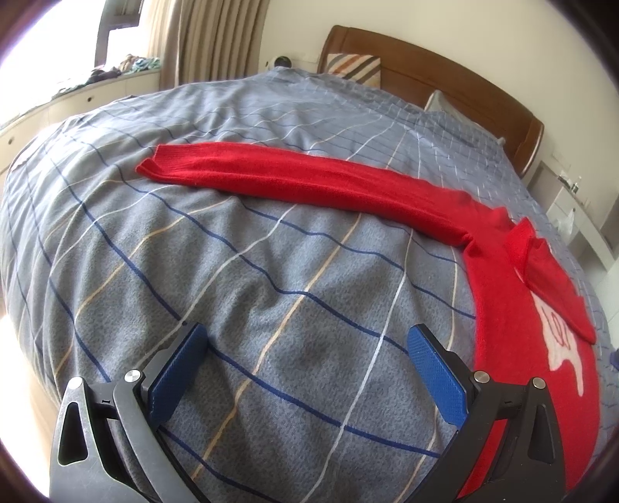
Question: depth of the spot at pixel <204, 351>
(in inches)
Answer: 3.6 in

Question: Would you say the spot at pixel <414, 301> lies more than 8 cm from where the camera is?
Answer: yes

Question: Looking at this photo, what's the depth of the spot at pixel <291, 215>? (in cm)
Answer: 17.9 cm

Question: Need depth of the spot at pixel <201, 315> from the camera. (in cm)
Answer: 10.2 cm

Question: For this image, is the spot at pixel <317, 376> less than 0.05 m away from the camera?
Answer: no

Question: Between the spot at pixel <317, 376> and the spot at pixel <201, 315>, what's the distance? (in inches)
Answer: 2.4 in

